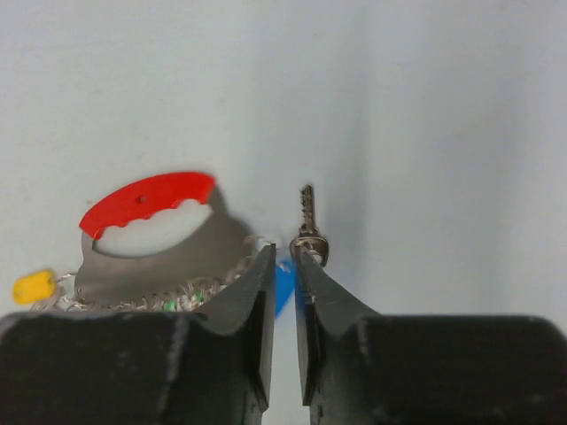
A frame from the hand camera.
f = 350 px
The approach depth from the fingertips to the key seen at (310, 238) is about 4.8 centimeters.
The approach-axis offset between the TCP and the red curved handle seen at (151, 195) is 9.1 centimeters.
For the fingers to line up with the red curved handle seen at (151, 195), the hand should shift 10.0 centimeters to the left.
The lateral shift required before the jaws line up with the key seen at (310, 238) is 1.6 centimeters to the right.
